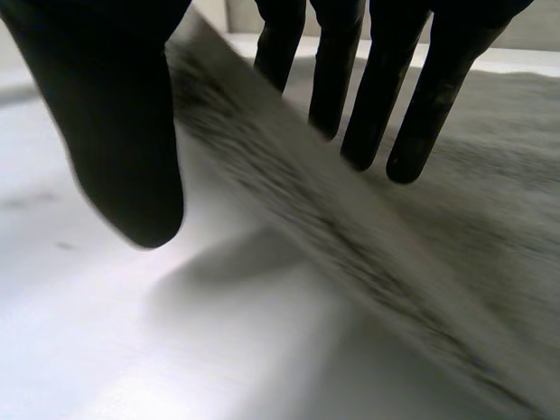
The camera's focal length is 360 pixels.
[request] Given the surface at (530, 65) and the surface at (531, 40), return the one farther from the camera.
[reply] The surface at (531, 40)
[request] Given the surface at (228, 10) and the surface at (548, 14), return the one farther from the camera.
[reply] The surface at (228, 10)
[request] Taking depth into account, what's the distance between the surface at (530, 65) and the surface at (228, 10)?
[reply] ~685 millimetres
